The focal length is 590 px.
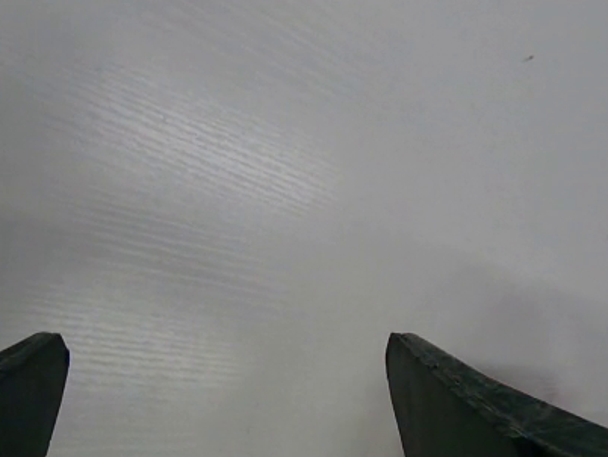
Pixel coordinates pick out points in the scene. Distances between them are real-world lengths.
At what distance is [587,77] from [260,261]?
0.231m

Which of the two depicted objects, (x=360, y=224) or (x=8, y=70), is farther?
(x=360, y=224)

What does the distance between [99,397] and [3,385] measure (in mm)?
131

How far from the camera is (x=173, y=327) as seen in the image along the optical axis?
0.241 m

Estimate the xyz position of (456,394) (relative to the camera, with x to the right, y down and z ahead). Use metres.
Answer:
(0.026, 0.028, 0.102)

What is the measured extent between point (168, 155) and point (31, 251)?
2.45 inches

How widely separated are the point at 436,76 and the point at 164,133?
5.55 inches

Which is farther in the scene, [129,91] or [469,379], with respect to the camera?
[129,91]

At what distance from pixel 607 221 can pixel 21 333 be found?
36.7 centimetres

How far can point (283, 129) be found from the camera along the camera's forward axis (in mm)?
252

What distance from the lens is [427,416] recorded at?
117 millimetres

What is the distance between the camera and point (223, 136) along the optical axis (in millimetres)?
237

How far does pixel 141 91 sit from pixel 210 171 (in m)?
0.041

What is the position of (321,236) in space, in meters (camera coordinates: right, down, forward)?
(0.007, 0.004, 0.275)

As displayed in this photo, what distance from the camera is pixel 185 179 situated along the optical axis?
0.758 feet

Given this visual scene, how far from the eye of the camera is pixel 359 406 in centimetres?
31.4

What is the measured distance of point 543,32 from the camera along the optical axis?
332 millimetres

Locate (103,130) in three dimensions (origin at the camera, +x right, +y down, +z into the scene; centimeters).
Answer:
(-7.2, -3.5, 20.9)

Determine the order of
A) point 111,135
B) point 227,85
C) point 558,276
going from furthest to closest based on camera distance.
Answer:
1. point 558,276
2. point 227,85
3. point 111,135

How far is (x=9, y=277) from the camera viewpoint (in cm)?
19.9

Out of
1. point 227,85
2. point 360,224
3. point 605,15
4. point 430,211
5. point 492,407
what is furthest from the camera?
point 605,15

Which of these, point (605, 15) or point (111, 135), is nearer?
point (111, 135)

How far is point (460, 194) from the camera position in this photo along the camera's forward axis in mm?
323
